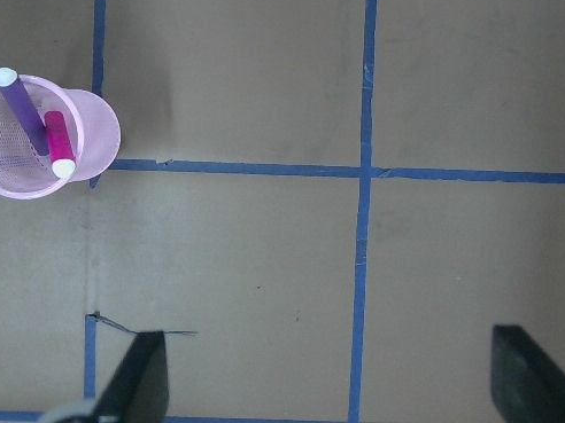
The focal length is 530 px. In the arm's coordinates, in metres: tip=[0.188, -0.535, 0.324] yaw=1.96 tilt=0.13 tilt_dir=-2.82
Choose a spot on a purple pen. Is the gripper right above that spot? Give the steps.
Purple pen: at (14, 93)
Going straight down, the gripper lands at: (297, 218)
Offset right in the image ≈ -0.191 m
Offset up in the image ≈ 0.103 m
Image right, in the arm's axes = (cos(yaw), sin(yaw)) = (cos(1.96), sin(1.96)) = (-0.379, 0.925)
Image up, in the arm's axes = (-sin(yaw), cos(yaw)) = (-0.925, -0.379)
Move = offset right × image right + offset up × image up = -0.191 × (-0.379, 0.925) + 0.103 × (-0.925, -0.379) = (-0.023, -0.216) m
New position = tip + move = (0.188, -0.535) + (-0.023, -0.216) = (0.165, -0.751) m
Length of the move = √((-0.023)² + (-0.216)²) = 0.217 m
Lined up (within 0.02 m)? 0.217 ≥ 0.02, so no
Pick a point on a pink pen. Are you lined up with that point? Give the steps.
Pink pen: at (57, 136)
Going straight down, the gripper lands at: (297, 218)
Offset right in the image ≈ -0.176 m
Offset up in the image ≈ 0.074 m
Image right, in the arm's axes = (cos(yaw), sin(yaw)) = (cos(1.96), sin(1.96)) = (-0.379, 0.925)
Image up, in the arm's axes = (-sin(yaw), cos(yaw)) = (-0.925, -0.379)
Move = offset right × image right + offset up × image up = -0.176 × (-0.379, 0.925) + 0.074 × (-0.925, -0.379) = (-0.002, -0.191) m
New position = tip + move = (0.188, -0.535) + (-0.002, -0.191) = (0.186, -0.726) m
Length of the move = √((-0.002)² + (-0.191)²) = 0.191 m
Lined up (within 0.02 m)? 0.191 ≥ 0.02, so no
